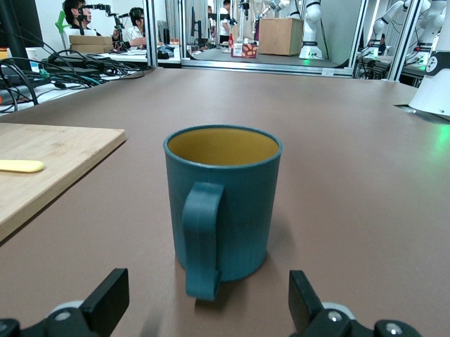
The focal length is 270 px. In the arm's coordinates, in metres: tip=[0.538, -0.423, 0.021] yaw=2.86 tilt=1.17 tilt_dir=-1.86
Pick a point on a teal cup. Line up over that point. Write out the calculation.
Teal cup: pixel (222, 166)
Where the gripper would land: (209, 274)
Gap right in the image ≈ 0.007 m
Gap up in the image ≈ 0.015 m
Image right, in the arm's axes = (cos(yaw), sin(yaw)) = (cos(2.86), sin(2.86)) = (-0.961, 0.278)
Image up, in the arm's axes = (-sin(yaw), cos(yaw)) = (-0.278, -0.961)
Move = gap right · image right + gap up · image up = 0.007 · (-0.961, 0.278) + 0.015 · (-0.278, -0.961) = (-0.011, -0.012) m
Goal = tip + move = (0.538, -0.423) + (-0.011, -0.012) = (0.527, -0.435) m
Distance to move = √((-0.011)² + (-0.012)²) = 0.016 m
Lined up to begin with (within 0.02 m)? 0.016 < 0.02, so yes
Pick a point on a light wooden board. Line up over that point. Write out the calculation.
Light wooden board: pixel (69, 150)
Where the gripper would land: (209, 274)
Gap right in the image ≈ -0.199 m
Gap up in the image ≈ 0.216 m
Image right, in the arm's axes = (cos(yaw), sin(yaw)) = (cos(2.86), sin(2.86)) = (-0.961, 0.278)
Image up, in the arm's axes = (-sin(yaw), cos(yaw)) = (-0.278, -0.961)
Move = gap right · image right + gap up · image up = -0.199 · (-0.961, 0.278) + 0.216 · (-0.278, -0.961) = (0.131, -0.263) m
Goal = tip + move = (0.538, -0.423) + (0.131, -0.263) = (0.669, -0.686) m
Distance to move = √(0.131² + (-0.263)²) = 0.294 m
Lined up to begin with (within 0.02 m)? 0.294 ≥ 0.02, so no
